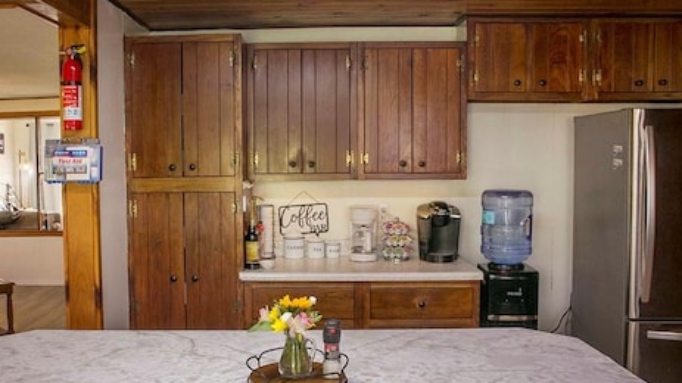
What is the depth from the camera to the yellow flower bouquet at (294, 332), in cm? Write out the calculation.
Edges: (286, 294), (286, 377)
Physical size across the view ≈ 20.5 cm
Apparent size = 377 − 294 = 83 px
Focal length ≈ 770 px
Distance = focal length × physical size / apparent size = 770 × 20.5 / 83 = 190.2 cm
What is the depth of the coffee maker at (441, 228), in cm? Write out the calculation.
Edges: (438, 201), (438, 262)
Physical size across the view ≈ 35.0 cm
Apparent size = 262 − 201 = 61 px
Distance = focal length × physical size / apparent size = 770 × 35.0 / 61 = 441.8 cm
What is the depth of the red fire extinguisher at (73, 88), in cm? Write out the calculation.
Edges: (72, 46), (71, 131)
Physical size across the view ≈ 38.2 cm
Apparent size = √((72 − 71)² + (131 − 46)²) = 85 px
Distance = focal length × physical size / apparent size = 770 × 38.2 / 85 = 346.0 cm
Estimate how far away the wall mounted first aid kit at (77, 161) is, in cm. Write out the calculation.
Edges: (43, 161), (103, 161)
Physical size across the view ≈ 26.6 cm
Apparent size = 103 − 43 = 60 px
Distance = focal length × physical size / apparent size = 770 × 26.6 / 60 = 341.4 cm
